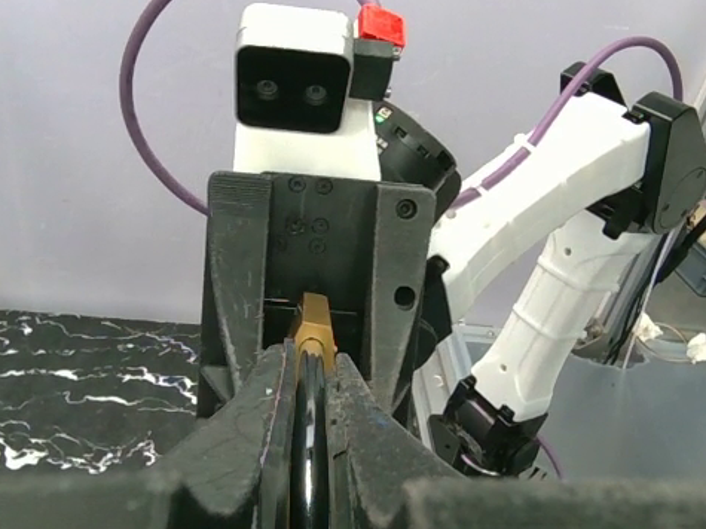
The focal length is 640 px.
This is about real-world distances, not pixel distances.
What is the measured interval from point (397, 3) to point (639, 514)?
71.7cm

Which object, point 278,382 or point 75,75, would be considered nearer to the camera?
point 278,382

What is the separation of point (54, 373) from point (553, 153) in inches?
23.74

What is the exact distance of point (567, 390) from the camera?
850mm

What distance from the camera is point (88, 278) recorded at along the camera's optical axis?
836 millimetres

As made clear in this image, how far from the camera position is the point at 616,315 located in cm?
90.3

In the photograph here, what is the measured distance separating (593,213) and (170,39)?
0.47m

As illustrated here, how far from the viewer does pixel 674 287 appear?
2.60 meters

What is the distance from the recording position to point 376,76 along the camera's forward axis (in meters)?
0.24

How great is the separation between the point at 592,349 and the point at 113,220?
0.67 metres

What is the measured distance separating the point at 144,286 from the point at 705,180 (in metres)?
0.66

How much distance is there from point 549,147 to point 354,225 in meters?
0.23

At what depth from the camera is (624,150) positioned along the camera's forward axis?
429 millimetres

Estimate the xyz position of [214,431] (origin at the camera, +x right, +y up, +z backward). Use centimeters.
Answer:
(-2.1, -2.5, -9.4)

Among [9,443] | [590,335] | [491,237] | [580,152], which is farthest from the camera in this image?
[590,335]

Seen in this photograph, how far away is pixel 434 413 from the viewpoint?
759mm

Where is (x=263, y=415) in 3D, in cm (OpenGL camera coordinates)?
(-1.4, -2.4, -10.0)

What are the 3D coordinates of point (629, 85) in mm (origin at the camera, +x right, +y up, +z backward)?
(315, 204, -754)

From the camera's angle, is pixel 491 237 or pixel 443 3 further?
pixel 443 3

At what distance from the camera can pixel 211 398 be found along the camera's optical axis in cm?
24.3

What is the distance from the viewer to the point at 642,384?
0.89 m

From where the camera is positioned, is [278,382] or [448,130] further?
[448,130]

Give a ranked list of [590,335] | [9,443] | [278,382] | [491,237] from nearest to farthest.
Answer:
[278,382], [491,237], [9,443], [590,335]
